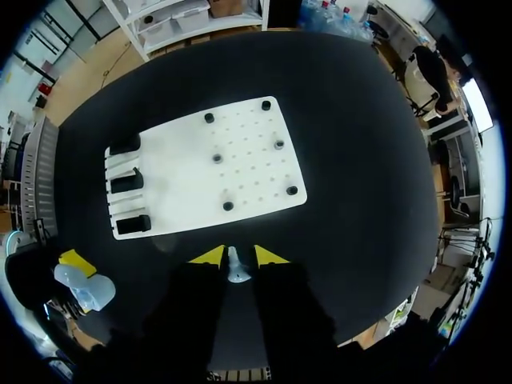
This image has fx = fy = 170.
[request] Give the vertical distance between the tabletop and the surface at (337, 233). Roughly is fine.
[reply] 0cm.
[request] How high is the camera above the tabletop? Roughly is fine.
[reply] 22cm.
